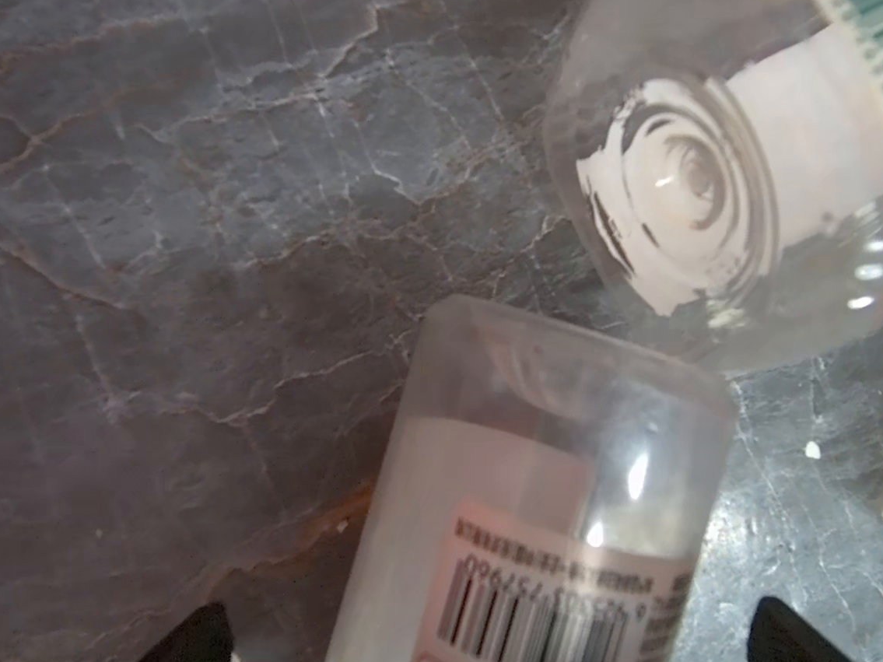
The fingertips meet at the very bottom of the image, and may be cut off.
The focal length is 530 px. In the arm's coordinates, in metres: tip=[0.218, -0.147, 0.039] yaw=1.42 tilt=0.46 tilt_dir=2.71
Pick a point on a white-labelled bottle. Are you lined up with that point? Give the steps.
White-labelled bottle: at (523, 500)
Spot straight below the gripper: (485, 635)
Error right in the picture ≈ 0.003 m
Error up in the picture ≈ 0.030 m
Picture right, in the arm's axes = (cos(yaw), sin(yaw)) = (cos(1.42), sin(1.42)) = (0.150, 0.989)
Picture up, in the arm's axes = (-sin(yaw), cos(yaw)) = (-0.989, 0.150)
Move = error right × picture right + error up × picture up = 0.003 × (0.150, 0.989) + 0.030 × (-0.989, 0.150) = (-0.029, 0.007) m
Goal = tip + move = (0.218, -0.147) + (-0.029, 0.007) = (0.189, -0.140) m
Distance to move = √((-0.029)² + 0.007²) = 0.030 m
Lined up (within 0.02 m)? 0.030 ≥ 0.02, so no
